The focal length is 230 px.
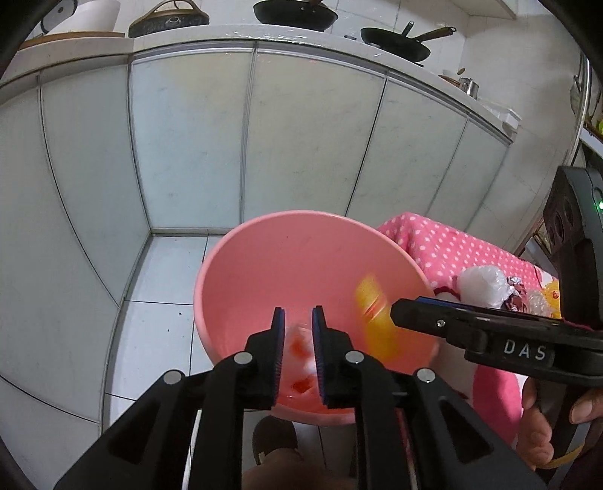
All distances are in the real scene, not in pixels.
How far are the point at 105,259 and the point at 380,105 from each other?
0.927m

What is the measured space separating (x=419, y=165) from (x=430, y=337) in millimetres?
793

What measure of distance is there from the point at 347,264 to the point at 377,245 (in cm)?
4.8

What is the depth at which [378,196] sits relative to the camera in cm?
84.3

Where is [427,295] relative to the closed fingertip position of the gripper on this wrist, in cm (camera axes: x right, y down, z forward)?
(12.8, 0.5, 7.6)

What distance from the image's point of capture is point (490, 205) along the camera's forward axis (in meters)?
0.872

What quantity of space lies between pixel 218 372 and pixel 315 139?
0.715 meters

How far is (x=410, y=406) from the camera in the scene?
0.059 meters

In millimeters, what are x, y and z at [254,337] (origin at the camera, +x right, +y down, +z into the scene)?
(-20, 35, 96)

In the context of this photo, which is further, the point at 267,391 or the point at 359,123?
the point at 359,123

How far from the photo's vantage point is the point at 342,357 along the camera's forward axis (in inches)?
3.13

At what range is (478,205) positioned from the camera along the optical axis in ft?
3.072

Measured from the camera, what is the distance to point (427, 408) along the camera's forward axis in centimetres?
5.0

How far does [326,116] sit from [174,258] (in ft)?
2.317

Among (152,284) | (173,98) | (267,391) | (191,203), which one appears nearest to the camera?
(267,391)

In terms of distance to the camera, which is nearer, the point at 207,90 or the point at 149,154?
the point at 207,90

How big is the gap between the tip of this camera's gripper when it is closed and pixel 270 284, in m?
0.180

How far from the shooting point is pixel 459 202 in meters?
0.911

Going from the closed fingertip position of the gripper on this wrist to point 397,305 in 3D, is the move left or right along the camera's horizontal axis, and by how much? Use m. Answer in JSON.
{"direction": "right", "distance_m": 0.063}

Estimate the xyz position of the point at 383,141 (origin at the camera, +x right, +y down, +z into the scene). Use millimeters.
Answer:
(281, -387, 679)

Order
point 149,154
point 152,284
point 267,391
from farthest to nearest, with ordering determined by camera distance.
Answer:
point 152,284 → point 149,154 → point 267,391

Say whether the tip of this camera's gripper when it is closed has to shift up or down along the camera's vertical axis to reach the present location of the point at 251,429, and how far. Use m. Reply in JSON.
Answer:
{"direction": "down", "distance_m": 0.392}

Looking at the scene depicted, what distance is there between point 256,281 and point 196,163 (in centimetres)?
55.9

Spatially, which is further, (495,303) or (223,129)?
(223,129)

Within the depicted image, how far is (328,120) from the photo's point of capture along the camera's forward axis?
613 millimetres

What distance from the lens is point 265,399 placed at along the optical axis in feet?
0.218

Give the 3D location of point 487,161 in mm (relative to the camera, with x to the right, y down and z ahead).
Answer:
(866, -436, 745)
